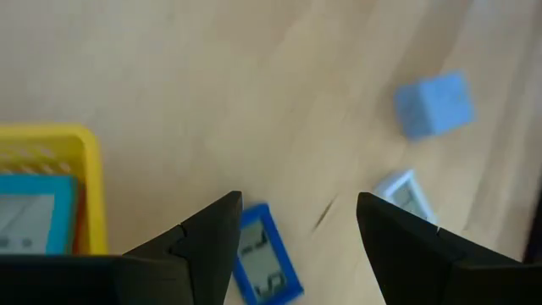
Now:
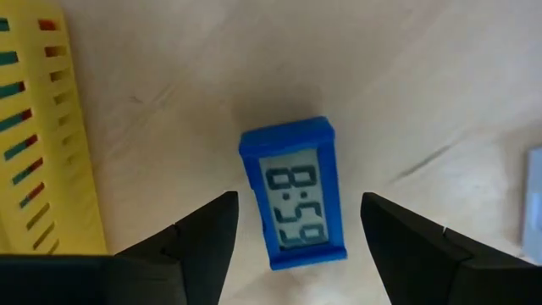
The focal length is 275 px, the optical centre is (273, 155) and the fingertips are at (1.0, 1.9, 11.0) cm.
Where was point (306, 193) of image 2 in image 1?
[263, 251]
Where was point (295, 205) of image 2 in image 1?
[259, 262]
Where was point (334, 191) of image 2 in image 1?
[279, 244]
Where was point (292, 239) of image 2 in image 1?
[264, 291]
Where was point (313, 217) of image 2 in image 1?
[273, 268]
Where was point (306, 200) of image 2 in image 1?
[264, 256]
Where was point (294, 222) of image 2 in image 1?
[262, 275]
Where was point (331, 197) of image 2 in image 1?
[279, 249]
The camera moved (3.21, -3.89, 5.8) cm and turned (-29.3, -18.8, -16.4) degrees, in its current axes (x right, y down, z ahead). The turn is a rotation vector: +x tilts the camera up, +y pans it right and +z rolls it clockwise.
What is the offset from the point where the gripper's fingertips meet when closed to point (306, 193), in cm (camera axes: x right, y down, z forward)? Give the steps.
Same point in image 1: (263, 251)
Lens distortion: small
Without the rotation = (263, 251) rotated by (29.3, 18.8, 16.4) degrees = (348, 114)
Shift in y = 114 - 193 = -79 px
Pixels from centre = 114 - 155 = -41 px
Depth = (focal length · move down - pixels from centre · move ahead) / shift = (275 · (-3.89) - (-41) · 5.8) / (-79) = (-1069.75 - (-237.8)) / (-79) = -831.95 / (-79) = 10.5 cm
Right of the camera = (x - centre x) · depth / focal length = (306 - 273) · 10.5 / 275 = 1.3 cm
Down from the camera = (y - centre y) · depth / focal length = (193 - 155) · 10.5 / 275 = 1.5 cm
Offset = (right, down, depth) - fingertips = (1.3, 1.5, 10.5) - (1.0, 1.9, 11.0) = (0.3, -0.4, -0.5) cm
Would the fingertips close on that exact spot? yes
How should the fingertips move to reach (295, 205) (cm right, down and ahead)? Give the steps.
Same point in image 1: (259, 262)
Lens distortion: small
Without the rotation = (259, 262) rotated by (29.3, 18.8, 16.4) degrees = (341, 123)
Shift in y = 123 - 205 = -82 px
Pixels from centre = 123 - 155 = -32 px
Depth = (focal length · move down - pixels from centre · move ahead) / shift = (275 · (-3.89) - (-32) · 5.8) / (-82) = (-1069.75 - (-185.6)) / (-82) = -884.15 / (-82) = 10.8 cm
Right of the camera = (x - centre x) · depth / focal length = (295 - 273) · 10.8 / 275 = 0.9 cm
Down from the camera = (y - centre y) · depth / focal length = (205 - 155) · 10.8 / 275 = 2.0 cm
Offset = (right, down, depth) - fingertips = (0.9, 2.0, 10.8) - (1.0, 1.9, 11.0) = (-0.1, 0.1, -0.2) cm
Would the fingertips close on that exact spot? yes
